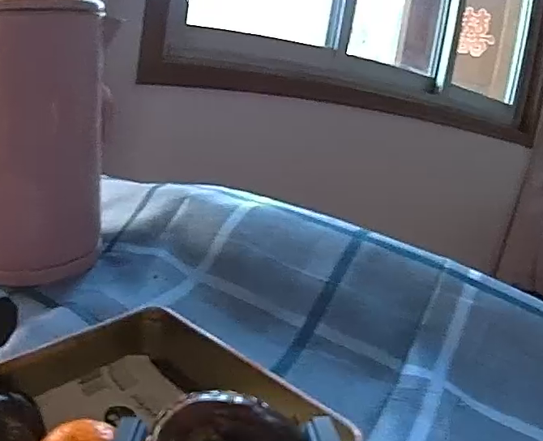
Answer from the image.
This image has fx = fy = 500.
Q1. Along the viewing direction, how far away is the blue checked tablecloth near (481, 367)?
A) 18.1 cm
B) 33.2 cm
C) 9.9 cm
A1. B) 33.2 cm

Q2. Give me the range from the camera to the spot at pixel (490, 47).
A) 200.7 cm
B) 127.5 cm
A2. A) 200.7 cm

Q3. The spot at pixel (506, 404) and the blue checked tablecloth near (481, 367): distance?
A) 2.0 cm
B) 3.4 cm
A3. B) 3.4 cm

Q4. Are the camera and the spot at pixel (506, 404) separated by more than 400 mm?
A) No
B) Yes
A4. A) No

